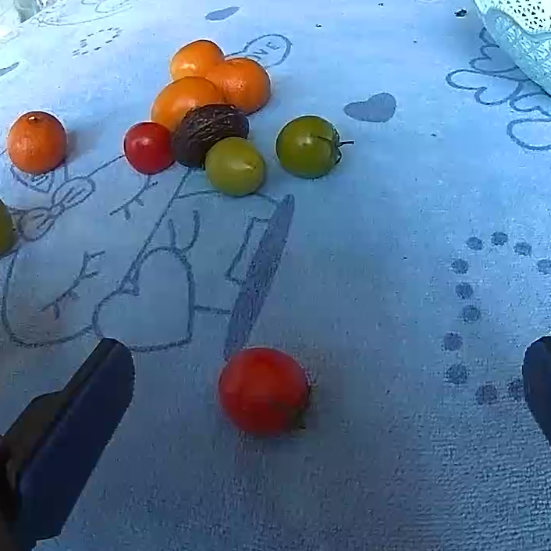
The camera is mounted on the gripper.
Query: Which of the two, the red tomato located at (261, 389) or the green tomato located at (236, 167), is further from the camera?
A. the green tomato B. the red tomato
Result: A. the green tomato
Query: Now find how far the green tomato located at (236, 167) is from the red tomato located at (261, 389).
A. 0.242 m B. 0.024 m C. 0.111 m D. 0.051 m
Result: C. 0.111 m
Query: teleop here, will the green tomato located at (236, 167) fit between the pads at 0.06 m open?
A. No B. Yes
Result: B. Yes
